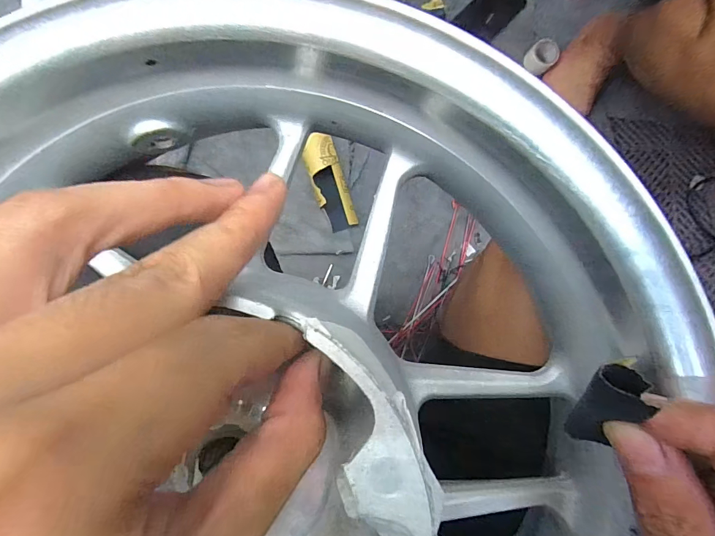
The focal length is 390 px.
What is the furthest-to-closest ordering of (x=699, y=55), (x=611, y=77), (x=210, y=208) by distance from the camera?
(x=611, y=77) > (x=699, y=55) > (x=210, y=208)

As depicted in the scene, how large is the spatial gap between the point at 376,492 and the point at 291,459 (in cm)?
2.9

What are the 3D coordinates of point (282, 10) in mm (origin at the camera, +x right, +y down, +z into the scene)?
(-26, -90, 135)

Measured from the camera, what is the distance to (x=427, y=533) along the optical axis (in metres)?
0.11

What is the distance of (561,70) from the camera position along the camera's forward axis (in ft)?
2.31

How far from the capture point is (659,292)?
132 mm

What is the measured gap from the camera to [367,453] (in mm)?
110

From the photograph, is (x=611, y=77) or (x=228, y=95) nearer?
(x=228, y=95)

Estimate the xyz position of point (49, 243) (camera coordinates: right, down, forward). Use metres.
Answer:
(-0.064, -0.005, 0.081)

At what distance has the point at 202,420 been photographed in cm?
7.0

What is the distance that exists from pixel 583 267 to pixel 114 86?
0.652ft

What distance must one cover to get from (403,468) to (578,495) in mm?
113

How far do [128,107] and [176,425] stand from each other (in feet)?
0.51

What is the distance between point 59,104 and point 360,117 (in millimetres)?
121

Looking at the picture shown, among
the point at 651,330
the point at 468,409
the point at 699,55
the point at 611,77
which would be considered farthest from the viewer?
the point at 611,77

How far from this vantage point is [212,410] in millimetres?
73

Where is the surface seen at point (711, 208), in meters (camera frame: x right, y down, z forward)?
(0.699, -0.117, 0.762)

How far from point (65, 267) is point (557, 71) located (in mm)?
837

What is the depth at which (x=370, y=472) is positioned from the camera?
0.360 feet

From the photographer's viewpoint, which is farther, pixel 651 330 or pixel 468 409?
pixel 468 409

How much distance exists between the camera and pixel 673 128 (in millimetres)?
753

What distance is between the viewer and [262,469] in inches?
3.70

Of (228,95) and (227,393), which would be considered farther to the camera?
(228,95)
